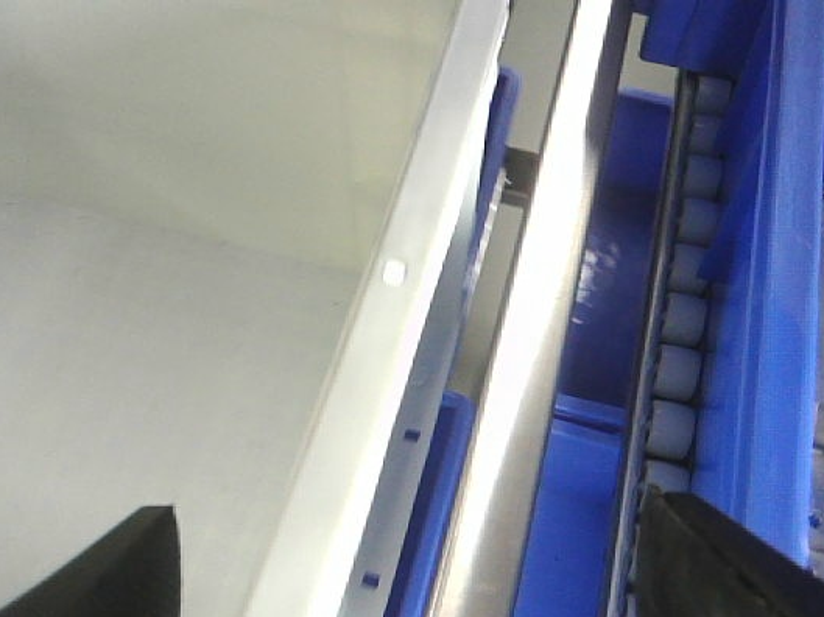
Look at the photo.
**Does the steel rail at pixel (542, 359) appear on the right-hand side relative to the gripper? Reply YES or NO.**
YES

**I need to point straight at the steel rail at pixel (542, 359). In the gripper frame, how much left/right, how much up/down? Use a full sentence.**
The in-plane displacement from the gripper axis to the steel rail at pixel (542, 359) amounts to 7.1 centimeters right and 8.6 centimeters down.

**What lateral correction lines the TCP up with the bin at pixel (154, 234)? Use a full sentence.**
Laterally, the bin at pixel (154, 234) lies away from the gripper tips by 14.4 centimeters left.

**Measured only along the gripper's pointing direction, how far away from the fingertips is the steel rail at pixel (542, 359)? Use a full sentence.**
The steel rail at pixel (542, 359) lies ahead of the gripper tips, along the gripper axis, by 28.7 centimeters.

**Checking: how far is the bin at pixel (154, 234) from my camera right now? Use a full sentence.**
The camera is separated from the bin at pixel (154, 234) by 43.6 centimeters.

